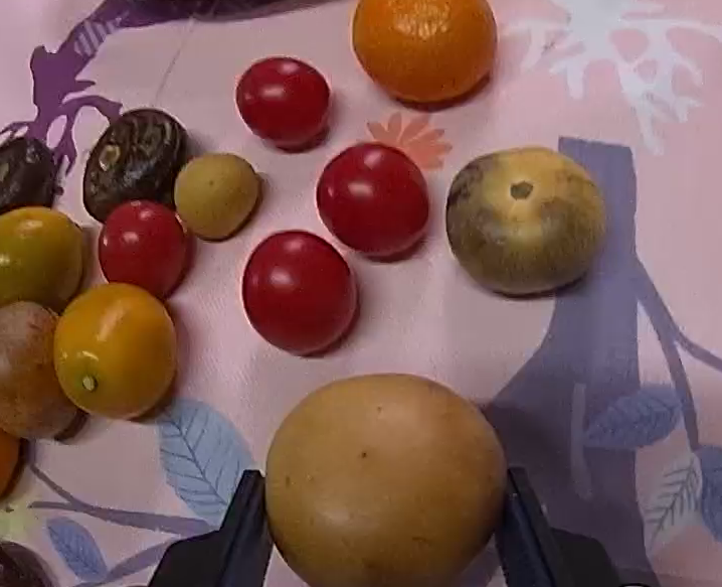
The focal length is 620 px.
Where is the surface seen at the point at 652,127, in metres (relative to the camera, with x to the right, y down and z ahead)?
(0.092, -0.054, 0.177)

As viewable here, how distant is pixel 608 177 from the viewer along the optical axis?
174 millimetres

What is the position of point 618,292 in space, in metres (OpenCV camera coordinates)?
(0.071, -0.001, 0.160)

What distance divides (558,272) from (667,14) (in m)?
0.127

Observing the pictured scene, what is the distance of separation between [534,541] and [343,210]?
0.344 feet

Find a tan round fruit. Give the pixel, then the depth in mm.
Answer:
[385,488], 93 mm

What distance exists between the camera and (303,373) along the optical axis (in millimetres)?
173

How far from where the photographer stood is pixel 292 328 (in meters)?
0.159

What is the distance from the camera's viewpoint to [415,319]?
17.1cm

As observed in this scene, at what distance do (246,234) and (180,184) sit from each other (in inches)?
1.06

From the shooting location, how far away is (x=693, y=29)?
0.188 m

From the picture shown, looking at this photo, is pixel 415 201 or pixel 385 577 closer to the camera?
pixel 385 577

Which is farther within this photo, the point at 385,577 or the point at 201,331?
the point at 201,331

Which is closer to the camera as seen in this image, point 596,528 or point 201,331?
point 596,528

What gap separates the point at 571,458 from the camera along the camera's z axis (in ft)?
0.480

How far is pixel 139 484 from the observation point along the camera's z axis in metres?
0.171

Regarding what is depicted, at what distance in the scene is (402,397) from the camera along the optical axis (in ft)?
0.336

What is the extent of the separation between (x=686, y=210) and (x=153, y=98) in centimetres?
20.0
